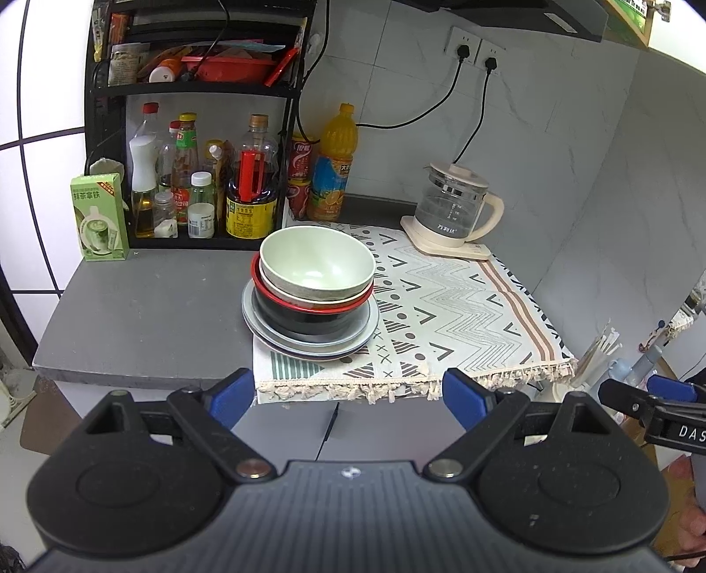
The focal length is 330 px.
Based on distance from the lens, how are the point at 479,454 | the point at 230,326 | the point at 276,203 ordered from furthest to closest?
1. the point at 276,203
2. the point at 230,326
3. the point at 479,454

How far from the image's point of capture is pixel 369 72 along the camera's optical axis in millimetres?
619

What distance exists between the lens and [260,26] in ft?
1.545

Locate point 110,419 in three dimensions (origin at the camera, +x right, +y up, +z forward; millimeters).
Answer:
(-71, -38, 72)

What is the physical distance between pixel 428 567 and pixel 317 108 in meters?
0.775

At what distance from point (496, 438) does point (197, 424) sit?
7.5 centimetres

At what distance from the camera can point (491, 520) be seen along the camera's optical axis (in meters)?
0.043

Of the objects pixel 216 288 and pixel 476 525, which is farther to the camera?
pixel 216 288

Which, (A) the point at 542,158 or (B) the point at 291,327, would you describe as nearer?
(B) the point at 291,327

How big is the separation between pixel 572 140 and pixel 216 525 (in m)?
1.226

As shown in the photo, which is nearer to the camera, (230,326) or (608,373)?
(230,326)

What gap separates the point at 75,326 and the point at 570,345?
1.527 metres

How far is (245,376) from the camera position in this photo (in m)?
0.125

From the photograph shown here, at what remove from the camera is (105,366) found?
34.8 cm

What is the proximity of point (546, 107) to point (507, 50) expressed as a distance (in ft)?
0.766

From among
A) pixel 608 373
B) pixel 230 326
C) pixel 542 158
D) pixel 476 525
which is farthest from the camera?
pixel 542 158

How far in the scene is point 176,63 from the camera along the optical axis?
15.73 inches

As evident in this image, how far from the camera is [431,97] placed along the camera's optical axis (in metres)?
0.684

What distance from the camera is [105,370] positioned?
34.4cm

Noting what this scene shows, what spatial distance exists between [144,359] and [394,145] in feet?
2.345

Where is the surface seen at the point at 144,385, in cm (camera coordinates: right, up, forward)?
(-27.9, -12.8, 36.7)

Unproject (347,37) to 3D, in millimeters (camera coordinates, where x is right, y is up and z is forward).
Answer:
(-5, 550, 552)

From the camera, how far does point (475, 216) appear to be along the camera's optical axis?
0.724 m
